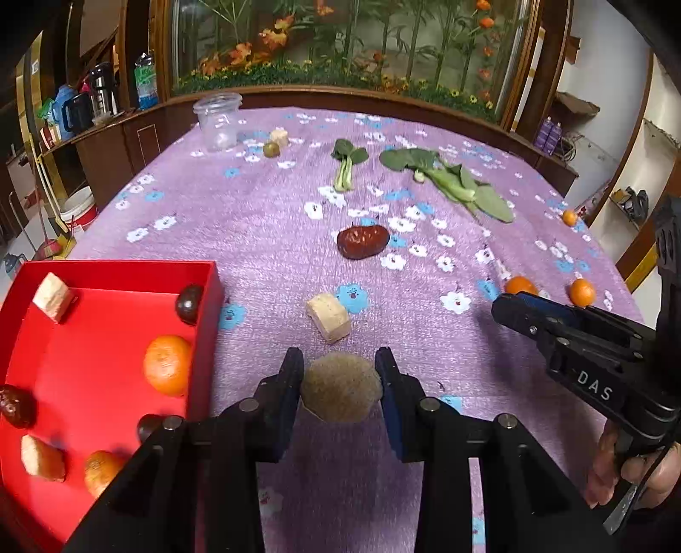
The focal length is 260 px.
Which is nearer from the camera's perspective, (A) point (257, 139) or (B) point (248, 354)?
(B) point (248, 354)

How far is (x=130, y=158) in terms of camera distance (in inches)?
35.14

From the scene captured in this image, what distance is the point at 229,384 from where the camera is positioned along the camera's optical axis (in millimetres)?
136

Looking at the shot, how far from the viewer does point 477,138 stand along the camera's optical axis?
1.095 m

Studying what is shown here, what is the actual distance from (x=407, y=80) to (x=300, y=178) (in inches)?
45.36

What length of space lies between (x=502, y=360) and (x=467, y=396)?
47 millimetres

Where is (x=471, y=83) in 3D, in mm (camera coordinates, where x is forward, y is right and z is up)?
(927, 695, 1068)

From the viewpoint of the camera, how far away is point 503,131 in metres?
1.026

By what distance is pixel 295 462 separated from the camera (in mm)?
114

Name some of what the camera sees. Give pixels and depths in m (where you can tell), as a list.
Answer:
- red box [204, 310]: 0.132 m
- beige chunk [328, 317]: 0.146 m
- green fruit [271, 149]: 0.315 m
- large red date [362, 241]: 0.201 m
- fuzzy brown kiwi [340, 392]: 0.099 m
- clear plastic jar [218, 121]

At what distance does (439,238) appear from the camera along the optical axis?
24.7 centimetres

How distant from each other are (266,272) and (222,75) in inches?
49.90

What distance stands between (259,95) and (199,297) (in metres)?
1.193

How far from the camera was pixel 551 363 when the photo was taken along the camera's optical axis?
8.5cm

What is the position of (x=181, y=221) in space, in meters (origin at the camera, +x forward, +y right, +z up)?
(0.223, -0.159, 0.065)

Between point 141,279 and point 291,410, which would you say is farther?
point 141,279

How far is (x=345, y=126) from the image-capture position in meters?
0.443

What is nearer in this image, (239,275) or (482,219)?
(239,275)
